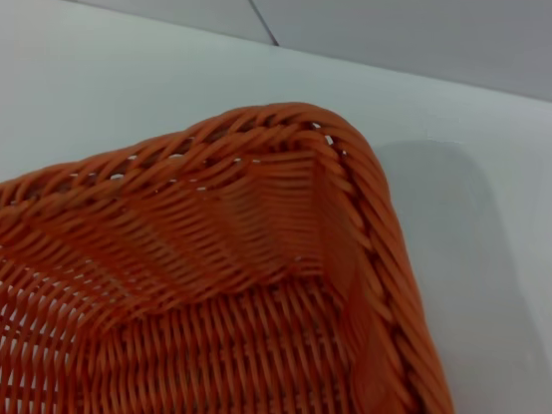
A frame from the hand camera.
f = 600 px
Operator: What is the depth value of the orange basket at (250, 277), in meters? Reply in plain English.
Robot: Roughly 0.269 metres.
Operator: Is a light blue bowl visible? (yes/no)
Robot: no
Operator: Which is more close to camera, the surface at (52, 70) or the surface at (416, 83)? Reply in plain English.
Robot: The surface at (416, 83) is closer to the camera.
Operator: Estimate the camera's range to the surface at (439, 235). In meters, please. Reply in plain English.
Robot: Roughly 0.270 metres.
